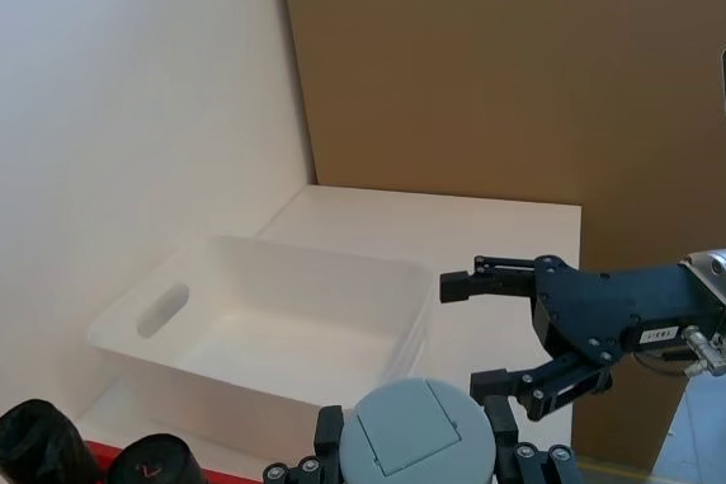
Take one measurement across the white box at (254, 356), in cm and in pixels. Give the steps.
Actual size ~ 22.3 cm
Edge pixels: (241, 449), (272, 243)
Size in pixels = sqrt((272 - 241)**2 + (449 - 243)**2) = 208 px
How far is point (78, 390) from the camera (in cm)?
51.7
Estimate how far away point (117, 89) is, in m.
0.520
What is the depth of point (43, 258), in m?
0.466
